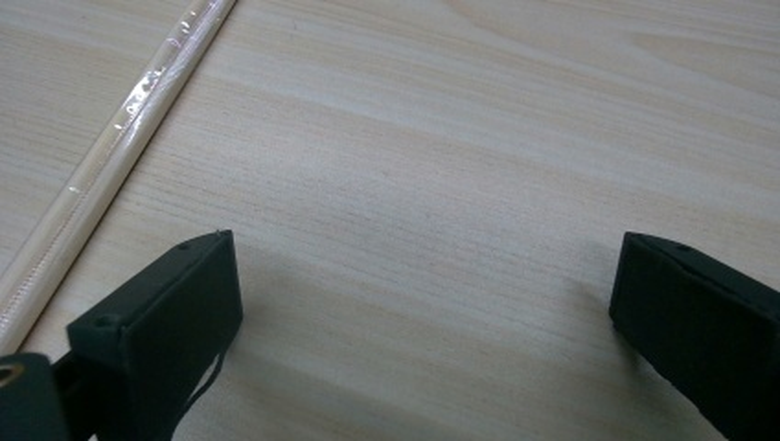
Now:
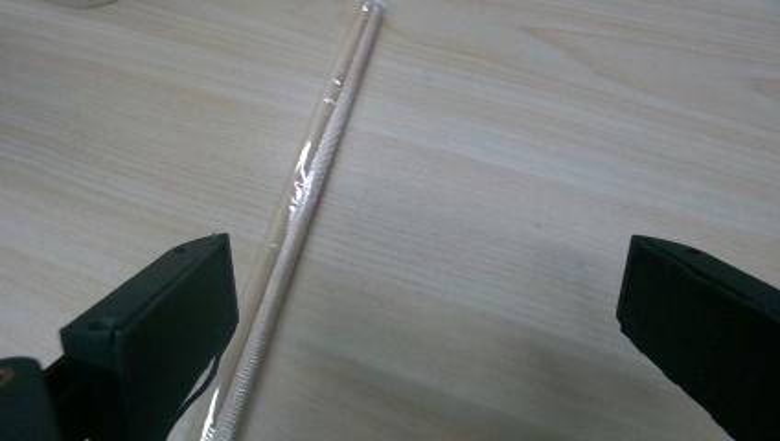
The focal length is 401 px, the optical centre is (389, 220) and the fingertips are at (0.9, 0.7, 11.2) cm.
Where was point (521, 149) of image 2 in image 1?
[381, 97]
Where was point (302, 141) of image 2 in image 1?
[135, 80]
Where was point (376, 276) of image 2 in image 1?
[196, 227]
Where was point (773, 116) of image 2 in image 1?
[649, 70]
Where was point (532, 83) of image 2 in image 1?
[404, 33]
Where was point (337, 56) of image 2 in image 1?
[191, 1]
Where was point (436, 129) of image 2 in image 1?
[293, 77]
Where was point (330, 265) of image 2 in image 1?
[146, 215]
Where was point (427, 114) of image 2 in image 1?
[286, 62]
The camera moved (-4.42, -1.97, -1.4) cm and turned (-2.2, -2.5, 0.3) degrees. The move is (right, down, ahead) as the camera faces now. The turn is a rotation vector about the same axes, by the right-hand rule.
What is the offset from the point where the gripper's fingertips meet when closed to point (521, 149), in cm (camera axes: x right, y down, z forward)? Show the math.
In image 1: (381, 97)
Lens distortion: small
Without the rotation = (381, 97) rotated by (2.2, 2.5, -0.3) degrees = (398, 80)
Shift in x = 398 − 521 = -123 px
Pixels from centre = 398 − 389 = 9 px
Depth = (focal length × move right − pixels from centre × move ahead) ÷ shift = (401 × (-4.42) − 9 × (-1.4)) ÷ (-123) = (-1772.42 − (-12.6)) ÷ (-123) = -1759.82 ÷ (-123) = 14.3 cm
Right of the camera = (x − centre x) × depth ÷ focal length = (521 − 389) × 14.3 ÷ 401 = 4.7 cm
Down from the camera = (y − centre y) × depth ÷ focal length = (149 − 220) × 14.3 ÷ 401 = -2.5 cm
From the fingertips = (right, down, depth) − fingertips = (4.7, -2.5, 14.3) − (0.9, 0.7, 11.2) = (3.8, -3.2, 3.1) cm
If I closed now, would that point be between the fingertips? no
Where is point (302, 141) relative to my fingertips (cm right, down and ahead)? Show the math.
In image 1: (135, 80)
Lens distortion: small
Without the rotation = (135, 80) rotated by (2.2, 2.5, -0.3) degrees = (155, 68)
Shift in x = 155 − 302 = -147 px
Pixels from centre = 155 − 389 = -234 px
Depth = (focal length × move right − pixels from centre × move ahead) ÷ shift = (401 × (-4.42) − (-234) × (-1.4)) ÷ (-147) = (-1772.42 − 327.6) ÷ (-147) = -2100.02 ÷ (-147) = 14.3 cm
Right of the camera = (x − centre x) × depth ÷ focal length = (302 − 389) × 14.3 ÷ 401 = -3.1 cm
Down from the camera = (y − centre y) × depth ÷ focal length = (141 − 220) × 14.3 ÷ 401 = -2.8 cm
From the fingertips = (right, down, depth) − fingertips = (-3.1, -2.8, 14.3) − (0.9, 0.7, 11.2) = (-4.0, -3.5, 3.1) cm
If I closed now, would that point be between the fingertips? no
